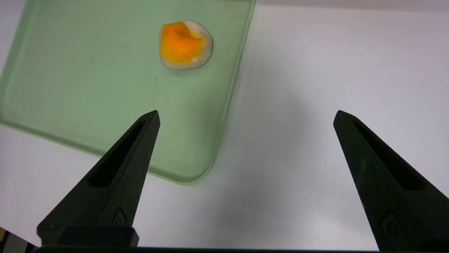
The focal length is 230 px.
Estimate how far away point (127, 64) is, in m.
0.307
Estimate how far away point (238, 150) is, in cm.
25.0
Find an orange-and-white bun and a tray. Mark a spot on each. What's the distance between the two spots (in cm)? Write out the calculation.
Orange-and-white bun: pixel (184, 36), depth: about 24.4 cm
Tray: pixel (86, 78), depth: about 32.4 cm
Gap in the image plane: about 15.8 cm
Depth gap = 32.4 - 24.4 = 8.0 cm
Distance = sqrt(gap in the image plane^2 + depth gap^2) = sqrt(15.8^2 + 8.0^2) = 17.7 cm
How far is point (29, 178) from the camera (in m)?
0.327
